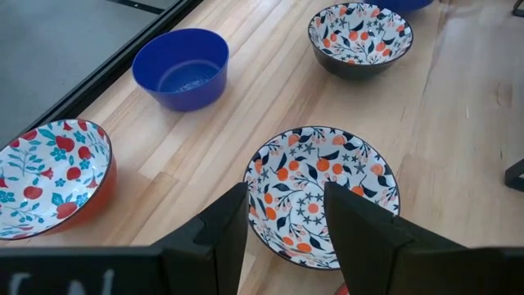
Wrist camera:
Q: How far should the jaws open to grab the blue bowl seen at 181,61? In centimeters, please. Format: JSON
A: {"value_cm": 11.4}
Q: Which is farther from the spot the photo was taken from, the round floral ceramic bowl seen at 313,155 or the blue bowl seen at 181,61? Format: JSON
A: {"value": "blue bowl"}
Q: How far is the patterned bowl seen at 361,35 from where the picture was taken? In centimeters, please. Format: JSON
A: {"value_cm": 35.2}
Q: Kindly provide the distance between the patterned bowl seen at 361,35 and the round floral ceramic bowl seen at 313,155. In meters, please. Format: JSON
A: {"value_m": 0.203}
